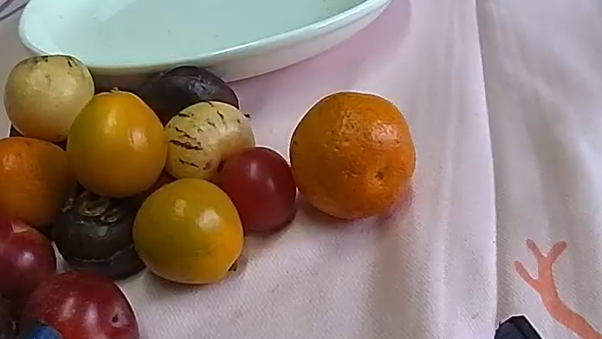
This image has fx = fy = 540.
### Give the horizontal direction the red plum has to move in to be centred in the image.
Right.

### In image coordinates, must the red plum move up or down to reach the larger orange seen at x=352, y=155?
Up.

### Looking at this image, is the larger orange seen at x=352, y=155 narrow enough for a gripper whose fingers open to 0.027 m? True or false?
False.

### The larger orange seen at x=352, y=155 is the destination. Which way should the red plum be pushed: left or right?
Right.

